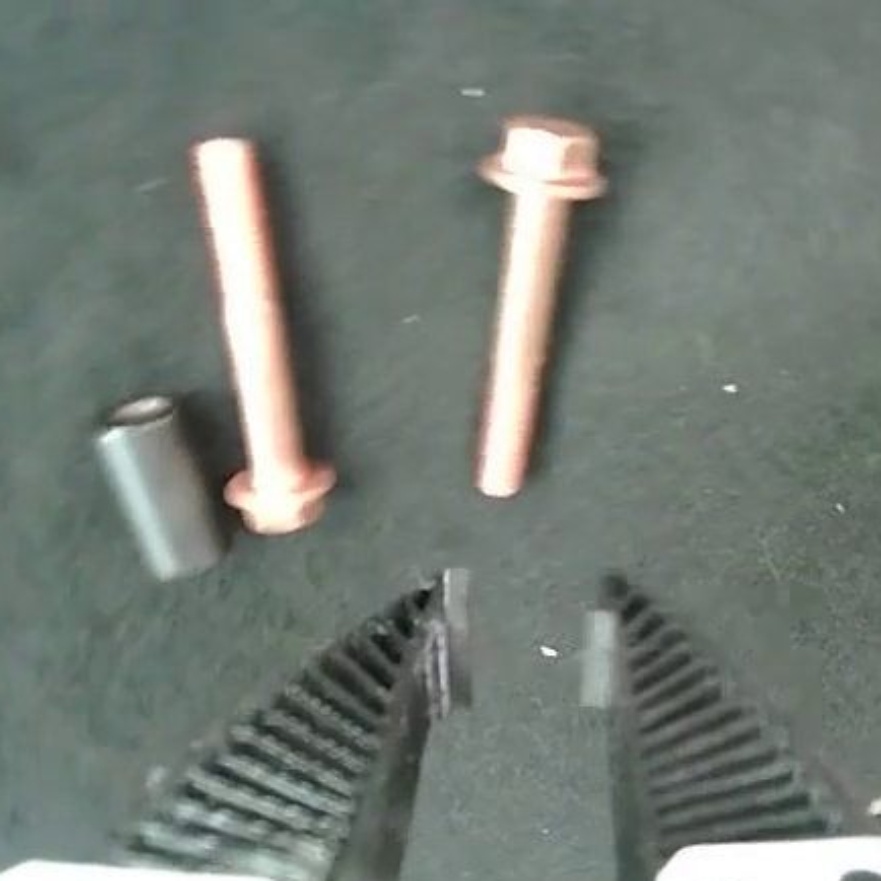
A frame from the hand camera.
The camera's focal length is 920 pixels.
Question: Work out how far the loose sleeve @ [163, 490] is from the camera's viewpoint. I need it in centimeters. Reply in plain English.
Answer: The camera is separated from the loose sleeve @ [163, 490] by 18.7 centimeters.

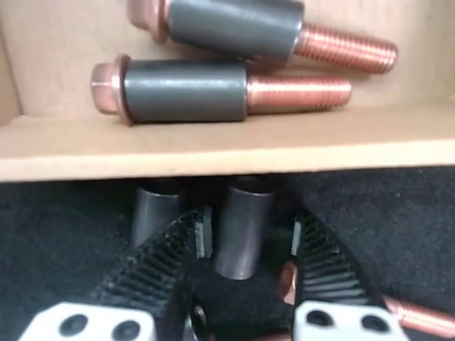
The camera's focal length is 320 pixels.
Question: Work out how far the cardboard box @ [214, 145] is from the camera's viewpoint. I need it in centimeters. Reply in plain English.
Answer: The camera is separated from the cardboard box @ [214, 145] by 8.2 centimeters.

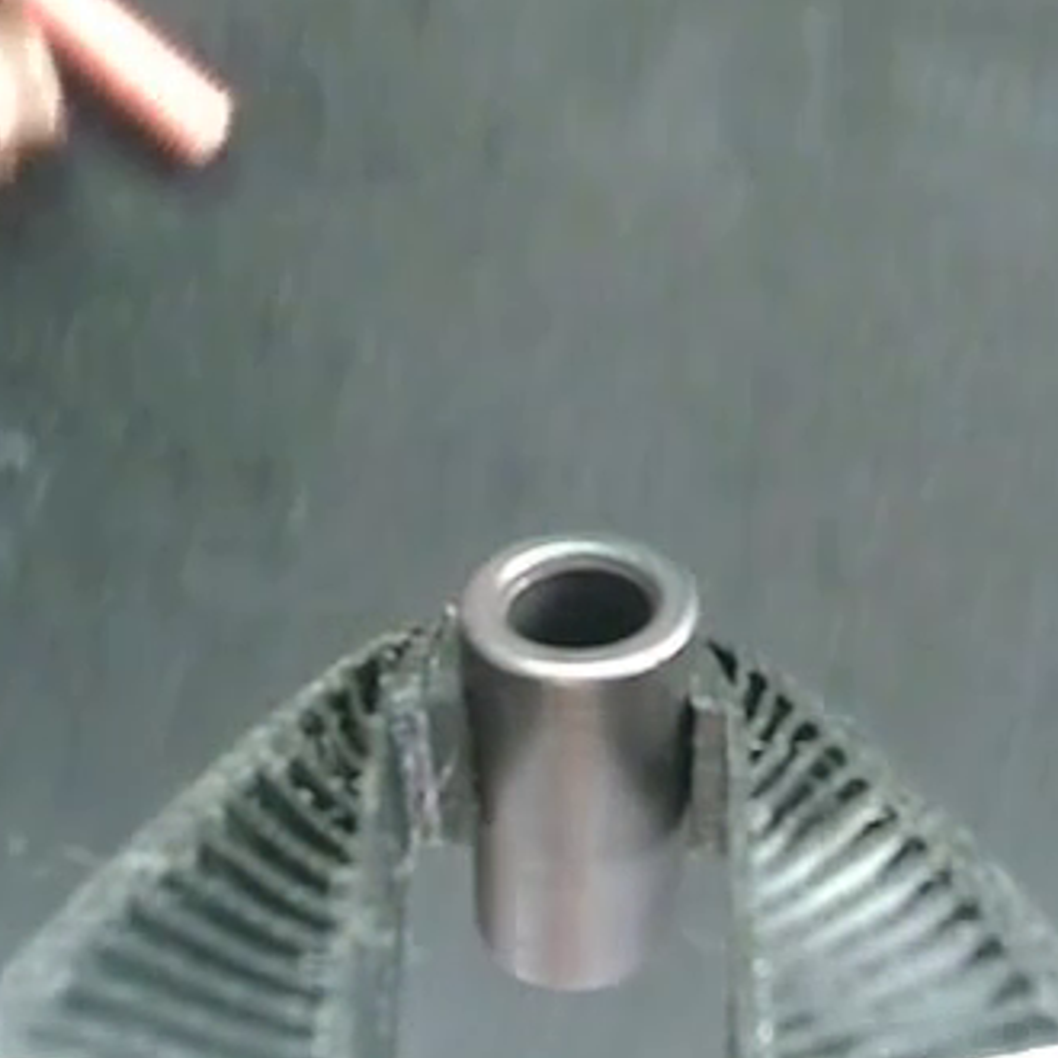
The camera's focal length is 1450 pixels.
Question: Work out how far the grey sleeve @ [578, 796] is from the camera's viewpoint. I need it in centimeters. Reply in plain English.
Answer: The camera is separated from the grey sleeve @ [578, 796] by 12.0 centimeters.

